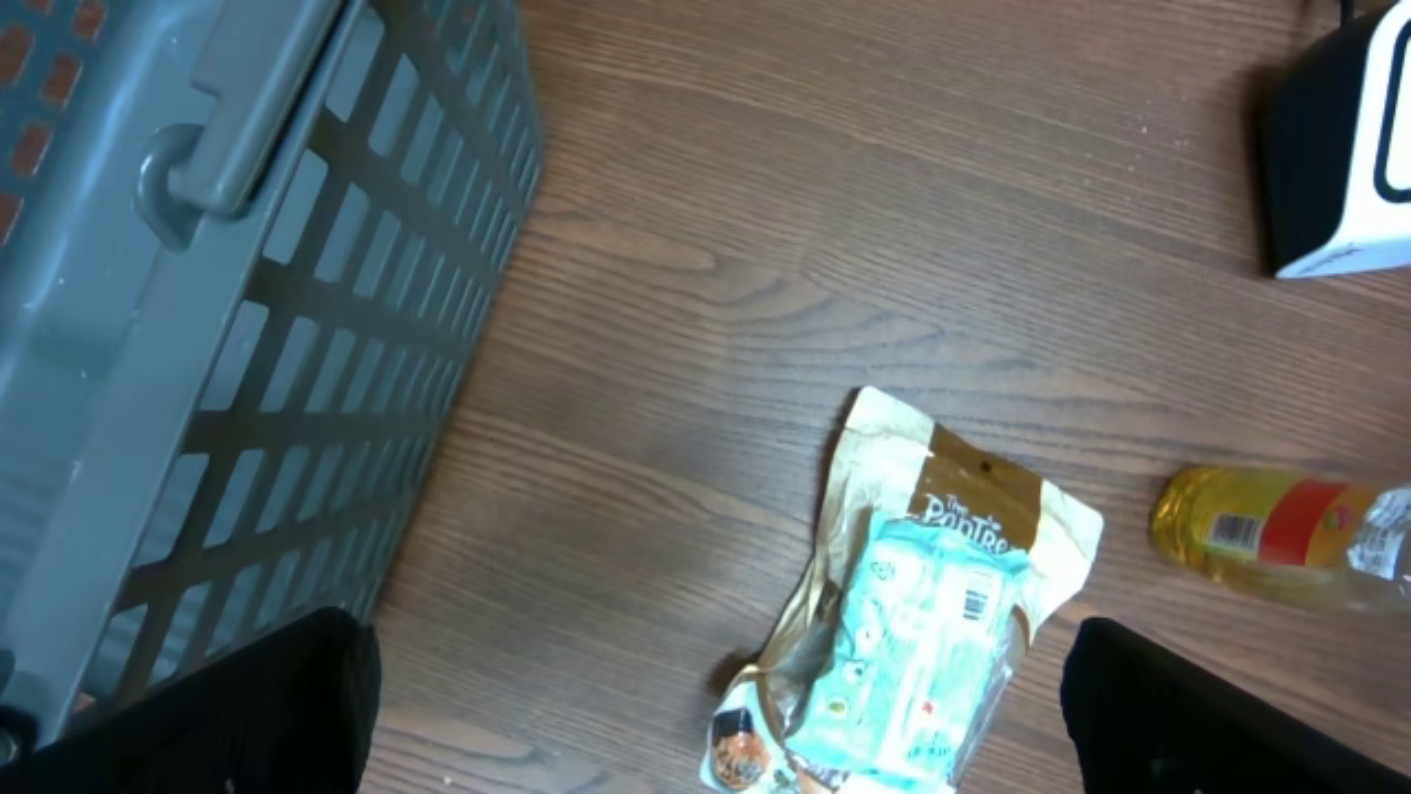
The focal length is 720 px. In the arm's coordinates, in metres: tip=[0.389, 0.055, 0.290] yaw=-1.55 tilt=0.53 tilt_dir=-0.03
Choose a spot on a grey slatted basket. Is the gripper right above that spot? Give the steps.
Grey slatted basket: pixel (221, 287)
Where the gripper would land: (689, 501)
Gap right in the image ≈ -0.094 m
Gap up in the image ≈ 0.058 m
Image right, in the arm's axes = (cos(yaw), sin(yaw)) = (cos(-1.55), sin(-1.55)) = (0.021, -1.000)
Image up, in the arm's axes = (-sin(yaw), cos(yaw)) = (1.000, 0.021)
Move = gap right * image right + gap up * image up = -0.094 * (0.021, -1.000) + 0.058 * (1.000, 0.021) = (0.056, 0.095) m
New position = tip + move = (0.389, 0.055) + (0.056, 0.095) = (0.445, 0.150) m
Length of the move = sqrt(0.056^2 + 0.095^2) = 0.110 m
Lined up (within 0.02 m)? 0.110 >= 0.02, so no
